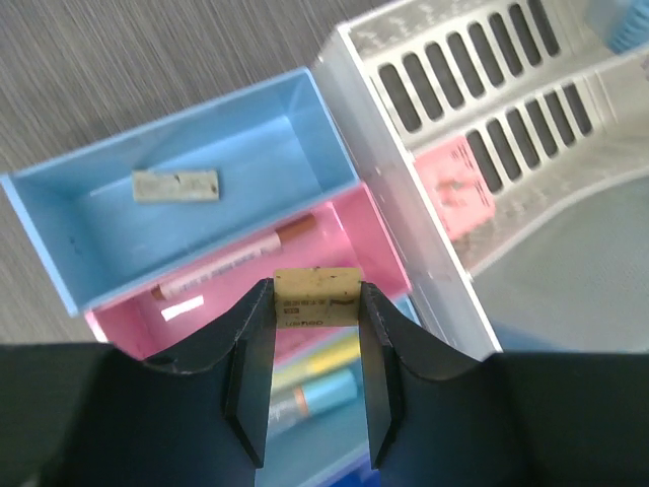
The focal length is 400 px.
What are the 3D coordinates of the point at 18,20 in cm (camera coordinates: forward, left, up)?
(25.0, 19.5, 14.1)

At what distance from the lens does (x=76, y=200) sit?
256 mm

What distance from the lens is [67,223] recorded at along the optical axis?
0.756 ft

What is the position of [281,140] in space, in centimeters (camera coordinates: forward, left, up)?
(29.4, 3.3, 7.6)

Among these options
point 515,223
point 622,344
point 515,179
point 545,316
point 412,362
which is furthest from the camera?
point 515,179

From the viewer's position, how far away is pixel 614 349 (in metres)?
0.205

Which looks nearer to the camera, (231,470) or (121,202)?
(231,470)

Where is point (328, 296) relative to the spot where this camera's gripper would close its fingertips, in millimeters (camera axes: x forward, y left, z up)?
(-10, -3, -1)

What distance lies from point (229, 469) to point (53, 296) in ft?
0.778

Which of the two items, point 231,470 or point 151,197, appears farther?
point 151,197

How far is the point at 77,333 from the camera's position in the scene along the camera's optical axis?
0.260 m

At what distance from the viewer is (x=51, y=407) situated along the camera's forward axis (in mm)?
32

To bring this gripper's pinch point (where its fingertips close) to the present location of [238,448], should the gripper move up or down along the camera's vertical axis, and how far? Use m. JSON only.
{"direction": "down", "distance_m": 0.025}

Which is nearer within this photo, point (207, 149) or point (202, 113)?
point (202, 113)

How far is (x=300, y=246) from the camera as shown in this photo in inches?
11.75

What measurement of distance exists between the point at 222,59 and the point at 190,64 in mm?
23

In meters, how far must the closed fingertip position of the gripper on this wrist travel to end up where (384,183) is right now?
0.135

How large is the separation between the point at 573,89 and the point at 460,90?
120 mm

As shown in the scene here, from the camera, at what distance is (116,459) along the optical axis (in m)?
0.041

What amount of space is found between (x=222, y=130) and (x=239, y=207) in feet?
0.179

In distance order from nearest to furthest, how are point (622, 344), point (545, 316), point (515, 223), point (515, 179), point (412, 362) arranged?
point (412, 362) < point (622, 344) < point (545, 316) < point (515, 223) < point (515, 179)

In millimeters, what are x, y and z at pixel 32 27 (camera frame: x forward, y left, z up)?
(252, 188, 138)

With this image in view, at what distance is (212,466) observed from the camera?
7.1 cm

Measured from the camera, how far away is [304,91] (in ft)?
0.806

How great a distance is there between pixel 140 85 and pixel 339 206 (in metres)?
0.161

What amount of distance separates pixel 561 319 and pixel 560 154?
7.59 inches

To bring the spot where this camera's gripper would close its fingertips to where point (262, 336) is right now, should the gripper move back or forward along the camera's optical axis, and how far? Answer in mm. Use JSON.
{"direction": "back", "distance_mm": 43}
